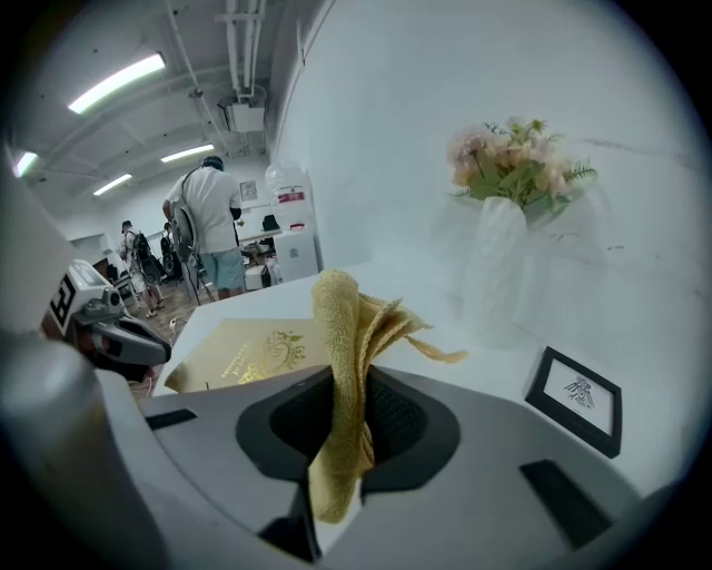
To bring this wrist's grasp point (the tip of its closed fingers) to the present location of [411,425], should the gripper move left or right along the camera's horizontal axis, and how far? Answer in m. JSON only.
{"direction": "right", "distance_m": 0.031}

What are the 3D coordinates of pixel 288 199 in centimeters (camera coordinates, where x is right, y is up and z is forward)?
(-46.3, 56.6, 107.3)

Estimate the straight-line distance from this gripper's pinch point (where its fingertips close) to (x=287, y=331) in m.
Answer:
0.146

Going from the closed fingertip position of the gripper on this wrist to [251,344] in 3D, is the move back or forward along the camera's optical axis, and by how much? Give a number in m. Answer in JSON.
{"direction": "forward", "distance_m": 0.095}

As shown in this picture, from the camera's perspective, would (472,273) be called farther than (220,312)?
No

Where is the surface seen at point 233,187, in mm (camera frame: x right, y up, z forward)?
(-922, 704, 1019)

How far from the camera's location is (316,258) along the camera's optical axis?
125.6 cm

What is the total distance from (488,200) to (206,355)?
1.364ft

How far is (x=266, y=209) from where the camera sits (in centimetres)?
403.0

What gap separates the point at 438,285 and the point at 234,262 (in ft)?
4.717

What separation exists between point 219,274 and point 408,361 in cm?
152.8

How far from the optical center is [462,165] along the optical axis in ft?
0.580

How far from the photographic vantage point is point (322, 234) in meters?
1.104

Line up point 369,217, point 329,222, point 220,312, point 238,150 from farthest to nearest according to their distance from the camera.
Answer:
point 238,150 > point 329,222 > point 369,217 > point 220,312

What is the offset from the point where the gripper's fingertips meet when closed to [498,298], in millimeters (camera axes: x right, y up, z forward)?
(191, 30, 70)

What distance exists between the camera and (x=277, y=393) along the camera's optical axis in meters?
0.061

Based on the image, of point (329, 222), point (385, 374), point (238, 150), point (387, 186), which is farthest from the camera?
point (238, 150)

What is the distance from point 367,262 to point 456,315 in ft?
1.247

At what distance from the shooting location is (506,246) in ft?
0.496

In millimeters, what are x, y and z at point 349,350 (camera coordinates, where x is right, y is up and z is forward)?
(-3, -40, 94)

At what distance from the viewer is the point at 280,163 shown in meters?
1.016

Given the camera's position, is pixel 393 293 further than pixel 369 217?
No

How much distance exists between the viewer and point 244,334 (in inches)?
8.65

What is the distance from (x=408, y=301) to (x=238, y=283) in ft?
4.696

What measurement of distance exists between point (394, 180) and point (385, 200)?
68 millimetres

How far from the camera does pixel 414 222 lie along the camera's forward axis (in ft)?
1.312
